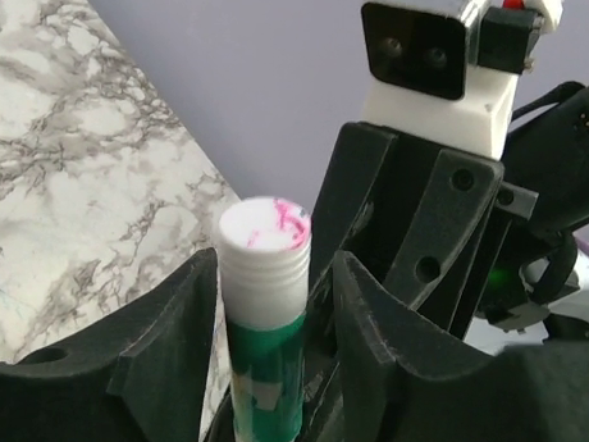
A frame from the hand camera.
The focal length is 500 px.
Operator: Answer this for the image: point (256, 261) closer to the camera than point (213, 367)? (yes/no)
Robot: yes
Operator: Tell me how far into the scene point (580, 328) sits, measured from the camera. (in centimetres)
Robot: 47.6 centimetres
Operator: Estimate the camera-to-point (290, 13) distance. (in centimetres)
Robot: 67.9 centimetres
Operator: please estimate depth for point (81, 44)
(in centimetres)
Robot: 64.8 centimetres
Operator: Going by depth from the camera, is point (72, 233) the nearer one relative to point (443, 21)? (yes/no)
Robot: no
